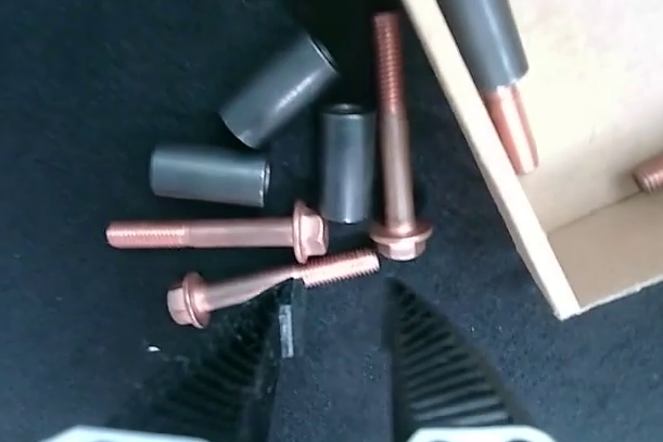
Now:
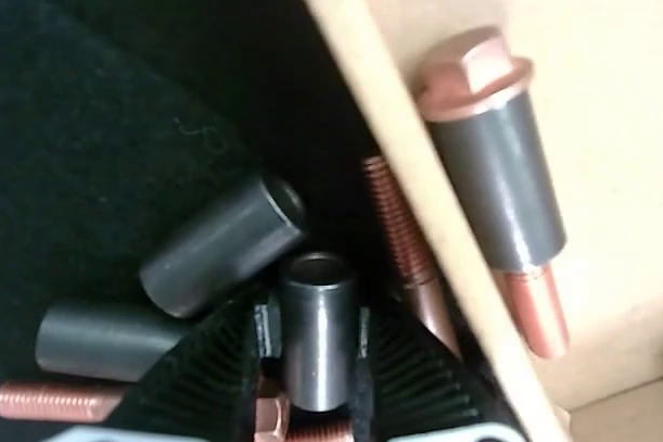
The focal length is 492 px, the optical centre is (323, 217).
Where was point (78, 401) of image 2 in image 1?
[172, 232]
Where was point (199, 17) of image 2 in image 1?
out of view
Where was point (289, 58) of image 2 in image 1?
out of view
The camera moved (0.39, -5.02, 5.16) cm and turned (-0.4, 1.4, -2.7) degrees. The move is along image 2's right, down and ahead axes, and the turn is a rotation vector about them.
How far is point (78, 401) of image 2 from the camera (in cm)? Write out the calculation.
In image 1: (172, 232)
Lens distortion: small
With the camera's turn undone = (172, 232) rotated by (0.4, -1.4, 2.7) degrees = (158, 221)
Disparity in y = 221 − 401 = -180 px
Pixels from centre = 221 − 217 = 4 px
Depth = (focal length × move down − pixels from centre × move ahead) / disparity = (492 × (-5.02) − 4 × 5.16) / (-180) = (-2469.84 − 20.64) / (-180) = -2490.48 / (-180) = 13.8 cm
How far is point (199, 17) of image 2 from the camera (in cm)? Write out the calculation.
In image 1: out of view, so can't triangulate
Depth ≈ 10.2 cm
